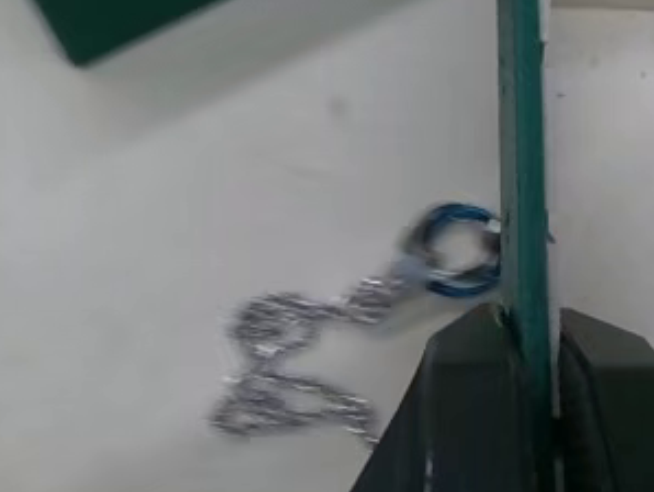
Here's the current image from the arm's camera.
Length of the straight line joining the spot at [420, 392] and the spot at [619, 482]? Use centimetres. around 1.9 cm
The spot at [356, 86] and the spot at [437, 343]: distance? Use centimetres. around 13.0 cm
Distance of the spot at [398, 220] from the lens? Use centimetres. around 18.6 cm
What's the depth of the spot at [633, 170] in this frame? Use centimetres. around 11.4 cm
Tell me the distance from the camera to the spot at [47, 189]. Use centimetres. around 20.1 cm
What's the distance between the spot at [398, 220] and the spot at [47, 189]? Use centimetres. around 7.9 cm
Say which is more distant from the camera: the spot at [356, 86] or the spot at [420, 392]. the spot at [356, 86]
